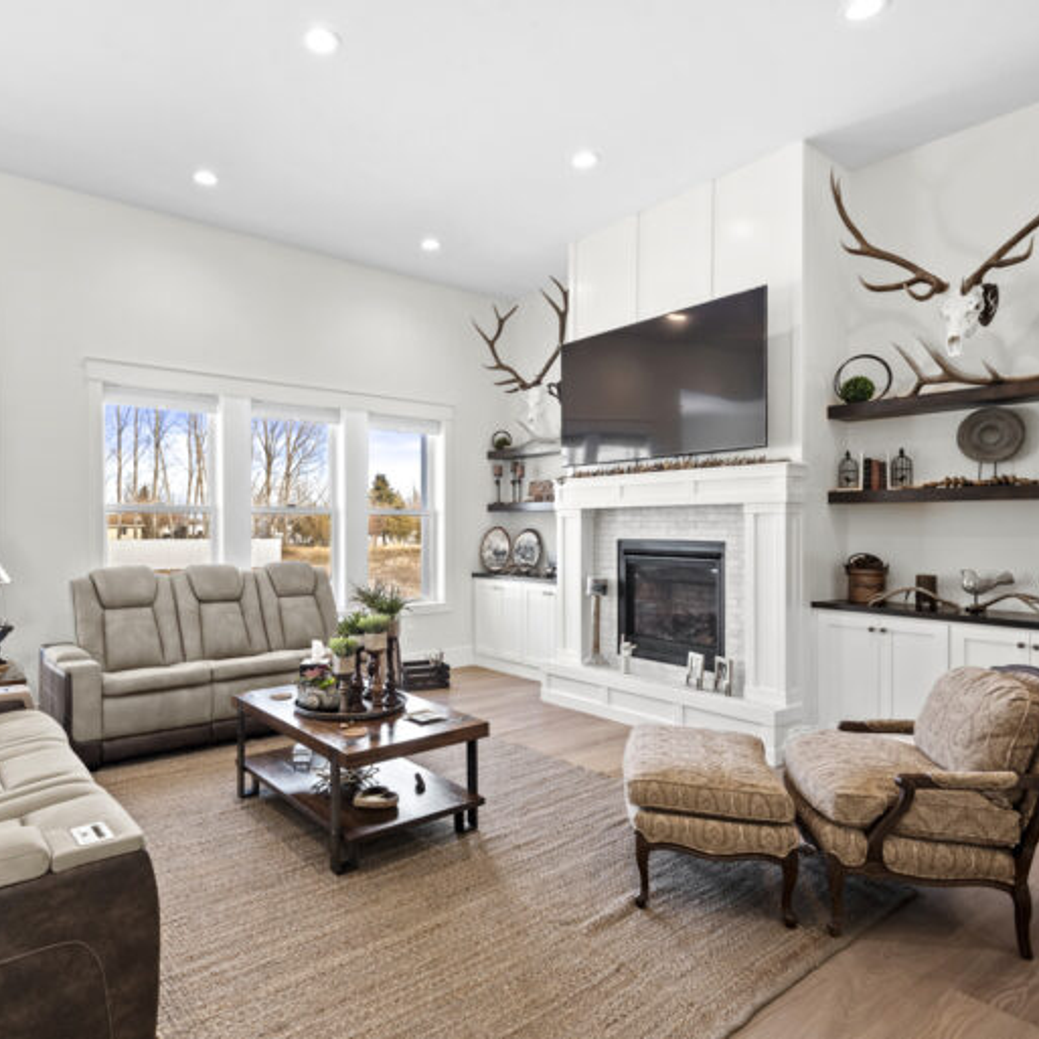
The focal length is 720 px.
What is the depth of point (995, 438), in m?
3.71
